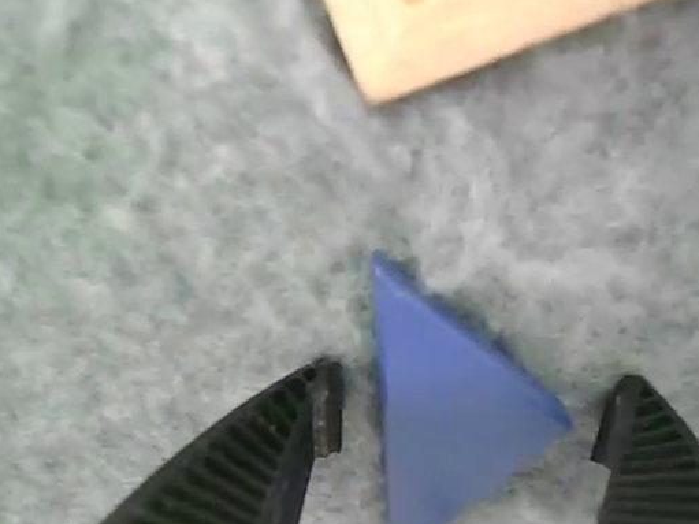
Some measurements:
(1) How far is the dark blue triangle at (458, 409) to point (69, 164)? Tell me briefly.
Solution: roughly 7.6 cm
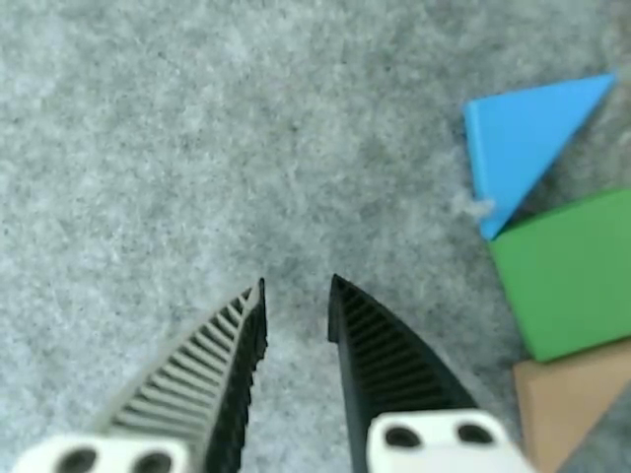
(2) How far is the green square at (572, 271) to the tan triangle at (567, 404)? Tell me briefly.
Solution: roughly 3.5 cm
